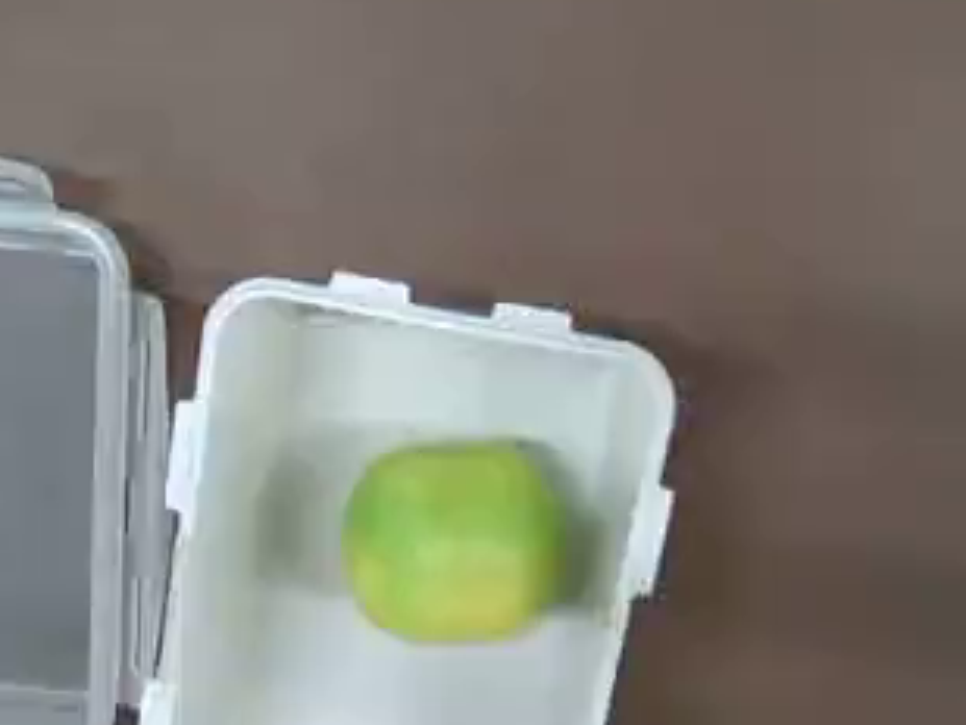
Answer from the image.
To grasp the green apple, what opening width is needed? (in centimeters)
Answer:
Roughly 7.4 cm.
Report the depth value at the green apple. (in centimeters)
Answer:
Roughly 39.8 cm.
